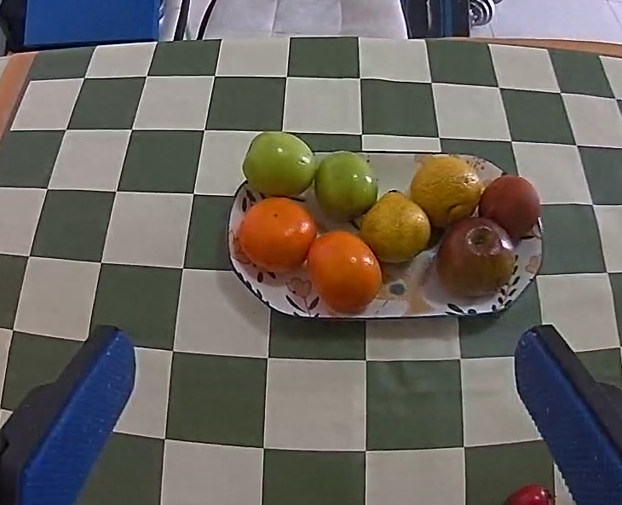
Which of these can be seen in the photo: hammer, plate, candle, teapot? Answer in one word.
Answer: Plate
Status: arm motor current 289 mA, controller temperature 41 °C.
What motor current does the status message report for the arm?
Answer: 289 mA
Please identify which of point (21,429) and the green-and-white checked cloth seen at (181,286) is nearest the camera.
Answer: point (21,429)
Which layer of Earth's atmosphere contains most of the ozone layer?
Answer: The stratosphere contains most of the ozone layer.
From this vantage point, how far off is the lemon-like fruit seen at (446,189)?
Answer: 40.6 centimetres
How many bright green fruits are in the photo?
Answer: There are two bright green fruits.
Quick one: depth of the oval patterned plate seen at (526,277)?
Answer: 41.3 centimetres
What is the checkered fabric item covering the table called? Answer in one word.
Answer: Tablecloth
